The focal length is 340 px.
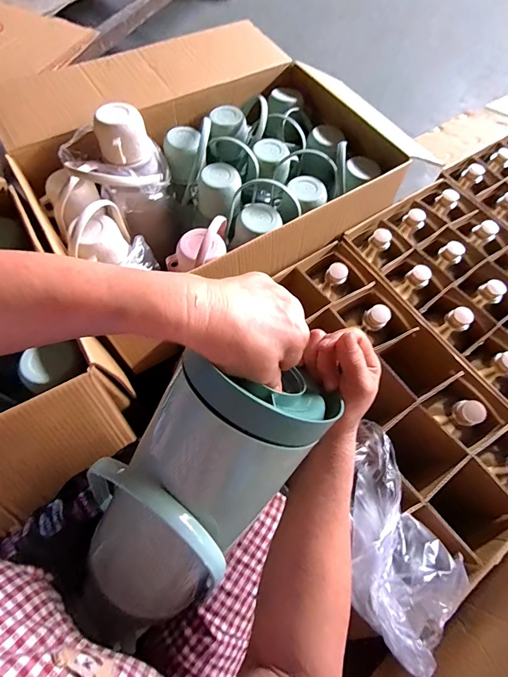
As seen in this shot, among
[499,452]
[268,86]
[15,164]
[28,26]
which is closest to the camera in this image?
[499,452]

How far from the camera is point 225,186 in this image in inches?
28.64

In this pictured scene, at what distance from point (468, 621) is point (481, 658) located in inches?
2.23

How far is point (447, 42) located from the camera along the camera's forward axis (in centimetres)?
183.9

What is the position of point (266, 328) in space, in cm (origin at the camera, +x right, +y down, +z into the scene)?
(0.8, -0.7, 23.4)

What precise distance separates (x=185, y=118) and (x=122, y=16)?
2.723ft

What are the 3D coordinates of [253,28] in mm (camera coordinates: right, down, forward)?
(-1, -819, 899)

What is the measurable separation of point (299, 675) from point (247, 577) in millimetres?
134

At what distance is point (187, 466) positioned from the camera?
27.8cm

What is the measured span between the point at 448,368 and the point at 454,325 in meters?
0.090

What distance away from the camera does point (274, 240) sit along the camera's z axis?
0.643 meters

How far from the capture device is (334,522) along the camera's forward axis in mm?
298

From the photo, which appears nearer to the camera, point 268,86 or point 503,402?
point 503,402

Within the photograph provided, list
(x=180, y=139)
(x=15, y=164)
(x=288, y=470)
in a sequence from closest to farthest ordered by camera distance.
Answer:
(x=288, y=470), (x=15, y=164), (x=180, y=139)

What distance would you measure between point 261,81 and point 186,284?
0.867m

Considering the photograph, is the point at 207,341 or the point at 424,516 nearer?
the point at 207,341

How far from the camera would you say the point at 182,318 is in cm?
21.6

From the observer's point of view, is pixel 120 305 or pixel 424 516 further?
pixel 424 516

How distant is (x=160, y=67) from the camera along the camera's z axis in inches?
34.43

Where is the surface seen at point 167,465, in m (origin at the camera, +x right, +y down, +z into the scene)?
(-0.072, 0.105, 0.281)

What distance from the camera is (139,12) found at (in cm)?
127.3

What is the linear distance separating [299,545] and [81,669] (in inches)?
6.82

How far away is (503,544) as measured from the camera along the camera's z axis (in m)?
0.524
